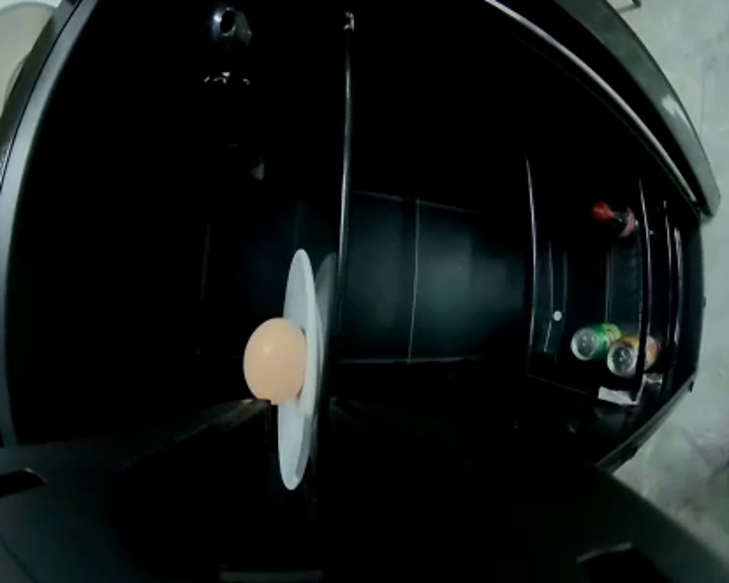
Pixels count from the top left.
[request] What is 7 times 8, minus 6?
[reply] It's 50.
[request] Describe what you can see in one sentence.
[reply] I'm looking sideways into a dark, black-lined fridge-like compartment with a brown egg-like object on a white plate, and two cans and a red-capped bottle in a section to the right.
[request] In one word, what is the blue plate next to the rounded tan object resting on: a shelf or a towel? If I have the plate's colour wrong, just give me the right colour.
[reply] White
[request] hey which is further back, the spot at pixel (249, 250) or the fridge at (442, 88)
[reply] The spot at pixel (249, 250).
